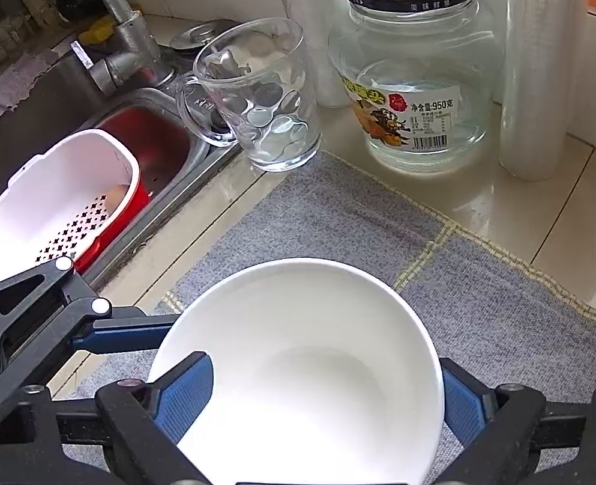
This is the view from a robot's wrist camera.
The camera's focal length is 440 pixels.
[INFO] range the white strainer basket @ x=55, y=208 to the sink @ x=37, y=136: 35.3 centimeters.
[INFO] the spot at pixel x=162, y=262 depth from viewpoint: 31.7 centimeters.
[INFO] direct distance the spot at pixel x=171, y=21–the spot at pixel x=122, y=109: 20.5 centimeters.
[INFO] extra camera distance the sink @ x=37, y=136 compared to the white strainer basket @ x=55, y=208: 24.4 centimeters.
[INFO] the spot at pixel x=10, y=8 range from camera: 82.6 centimeters.
